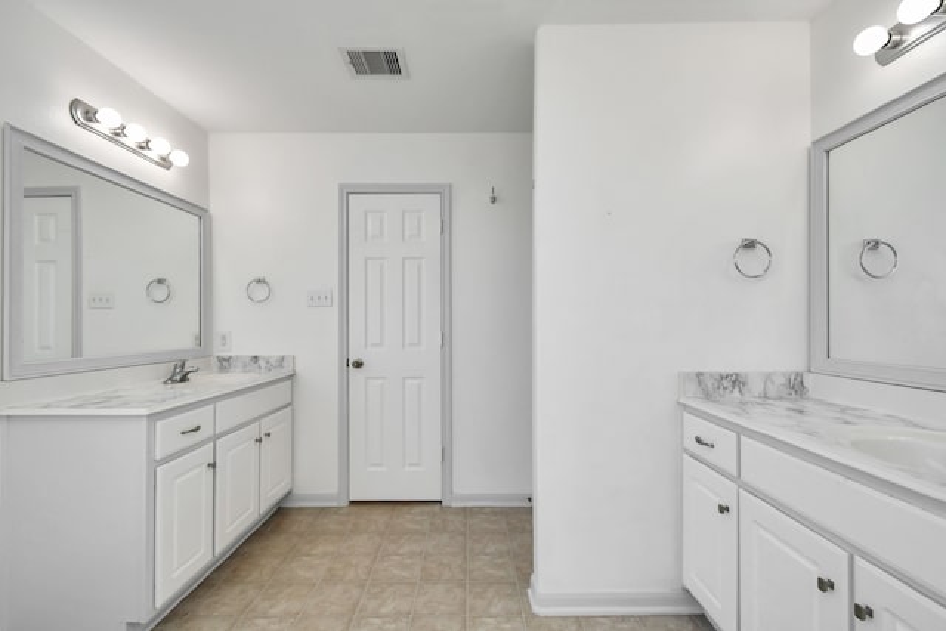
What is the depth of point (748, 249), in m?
1.901
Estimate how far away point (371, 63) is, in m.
2.199
